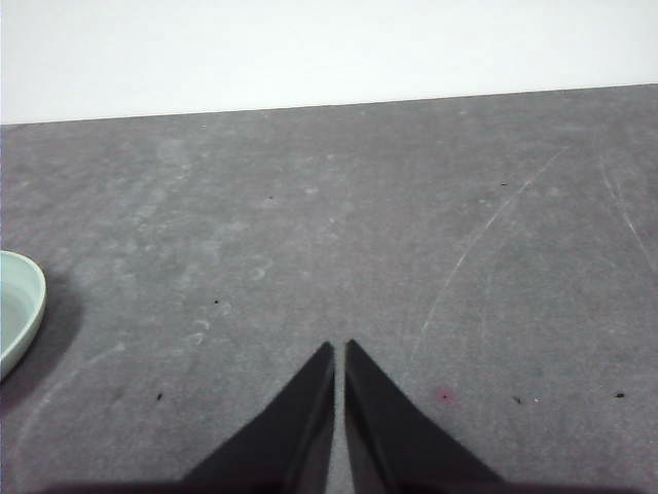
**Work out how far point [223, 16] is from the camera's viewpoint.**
Approximately 25.2 in.

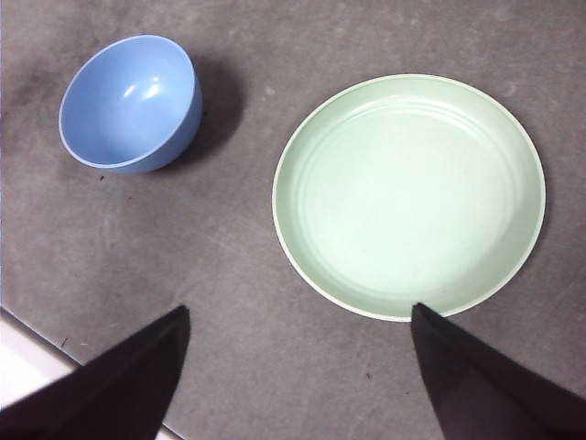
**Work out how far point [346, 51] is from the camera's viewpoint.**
Approximately 15.7 in.

